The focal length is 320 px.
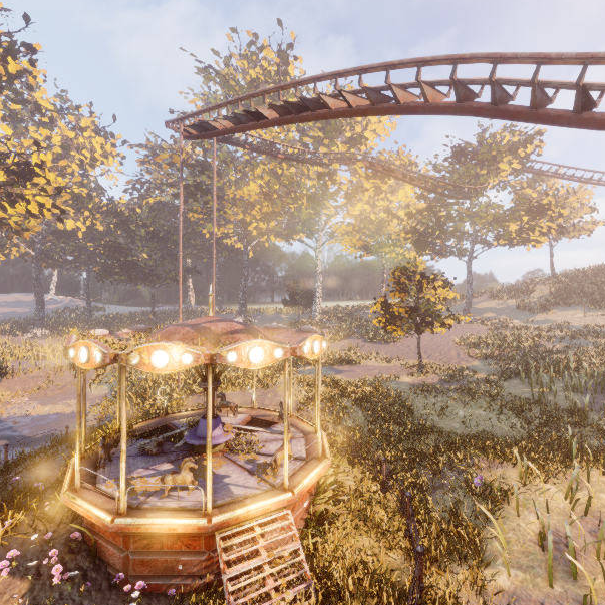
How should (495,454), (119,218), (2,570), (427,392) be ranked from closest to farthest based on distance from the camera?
(2,570)
(495,454)
(427,392)
(119,218)

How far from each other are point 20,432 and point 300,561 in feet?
55.0

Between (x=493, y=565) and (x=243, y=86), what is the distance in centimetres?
5014

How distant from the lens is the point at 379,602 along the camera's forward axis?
6537 mm

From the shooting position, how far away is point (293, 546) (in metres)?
7.25

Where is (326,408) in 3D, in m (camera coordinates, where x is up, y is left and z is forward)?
(-5.29, -1.17, 16.09)

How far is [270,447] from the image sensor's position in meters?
10.7

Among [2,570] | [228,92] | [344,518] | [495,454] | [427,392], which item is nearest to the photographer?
[2,570]

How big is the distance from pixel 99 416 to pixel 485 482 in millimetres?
17562

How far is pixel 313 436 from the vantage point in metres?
11.4

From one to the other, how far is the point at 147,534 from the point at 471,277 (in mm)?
37324

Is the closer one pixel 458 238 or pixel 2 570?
pixel 2 570

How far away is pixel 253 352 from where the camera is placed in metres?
7.27

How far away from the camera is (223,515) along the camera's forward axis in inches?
276

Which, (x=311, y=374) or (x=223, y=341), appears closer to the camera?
(x=223, y=341)

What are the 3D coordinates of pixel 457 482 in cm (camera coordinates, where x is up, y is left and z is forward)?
(-565, -485, 1028)

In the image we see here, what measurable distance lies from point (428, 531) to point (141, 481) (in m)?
7.76

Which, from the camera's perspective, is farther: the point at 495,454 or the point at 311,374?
the point at 311,374

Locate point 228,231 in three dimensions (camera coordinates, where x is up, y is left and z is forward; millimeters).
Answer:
(14034, 14699, 62695)

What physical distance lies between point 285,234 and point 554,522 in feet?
152

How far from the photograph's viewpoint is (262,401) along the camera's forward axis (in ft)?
56.4

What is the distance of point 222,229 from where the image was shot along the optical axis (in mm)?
56556

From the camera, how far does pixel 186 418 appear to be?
13.3 meters
